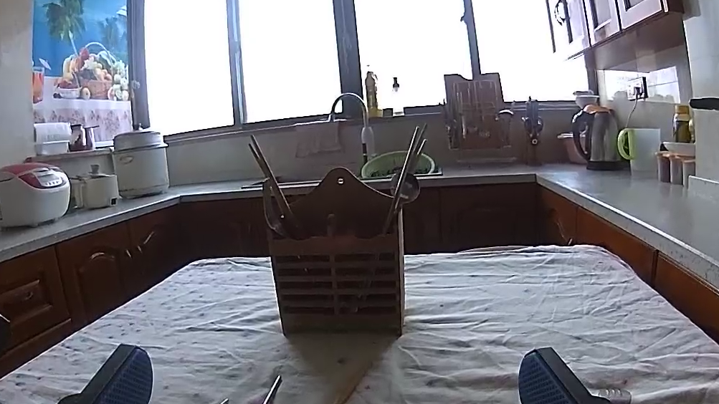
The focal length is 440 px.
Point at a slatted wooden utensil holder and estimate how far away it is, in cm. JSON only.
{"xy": [337, 279], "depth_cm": 48.9}
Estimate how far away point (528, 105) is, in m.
1.749
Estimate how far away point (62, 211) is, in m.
1.362
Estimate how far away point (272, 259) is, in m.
0.501
